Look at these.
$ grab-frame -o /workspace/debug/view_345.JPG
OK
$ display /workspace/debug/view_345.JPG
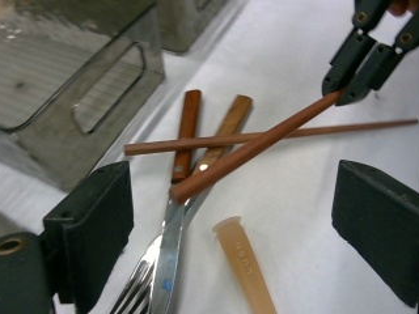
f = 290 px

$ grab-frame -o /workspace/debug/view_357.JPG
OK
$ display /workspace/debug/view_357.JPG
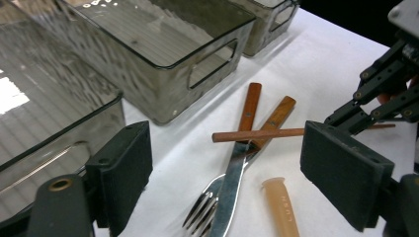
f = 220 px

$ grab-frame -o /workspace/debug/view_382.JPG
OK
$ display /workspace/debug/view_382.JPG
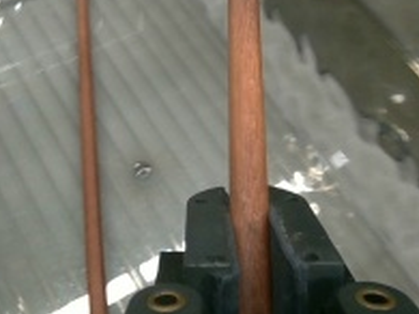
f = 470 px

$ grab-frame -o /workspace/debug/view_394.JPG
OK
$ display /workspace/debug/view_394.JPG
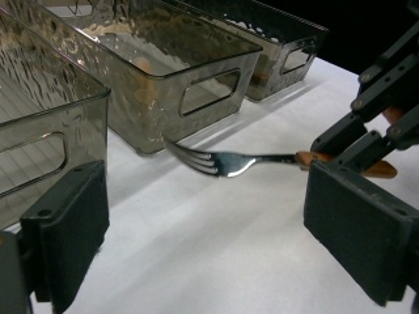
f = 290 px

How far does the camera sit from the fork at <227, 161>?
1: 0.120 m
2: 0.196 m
2
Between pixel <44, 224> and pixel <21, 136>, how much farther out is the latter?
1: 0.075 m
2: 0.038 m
1
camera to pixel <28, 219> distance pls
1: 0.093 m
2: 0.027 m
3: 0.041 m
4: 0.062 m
4
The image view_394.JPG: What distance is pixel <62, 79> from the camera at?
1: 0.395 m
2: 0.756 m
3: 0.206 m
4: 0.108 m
3
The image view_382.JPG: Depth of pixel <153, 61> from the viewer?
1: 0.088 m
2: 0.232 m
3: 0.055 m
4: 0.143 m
2
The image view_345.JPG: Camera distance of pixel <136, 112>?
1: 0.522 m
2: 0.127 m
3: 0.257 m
3
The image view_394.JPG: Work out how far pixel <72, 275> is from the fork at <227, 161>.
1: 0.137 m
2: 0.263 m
1
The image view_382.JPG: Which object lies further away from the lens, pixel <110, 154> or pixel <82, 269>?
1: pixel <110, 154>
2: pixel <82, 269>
1
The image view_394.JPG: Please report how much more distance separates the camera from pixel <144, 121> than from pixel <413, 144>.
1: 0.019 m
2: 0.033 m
2
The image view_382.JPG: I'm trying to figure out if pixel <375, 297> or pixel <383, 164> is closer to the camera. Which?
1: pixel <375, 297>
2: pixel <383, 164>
1
